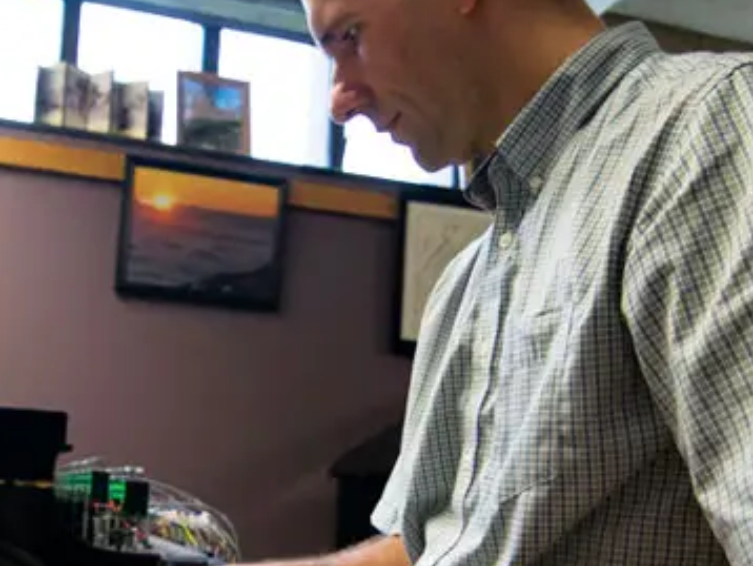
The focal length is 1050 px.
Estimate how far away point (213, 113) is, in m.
3.867
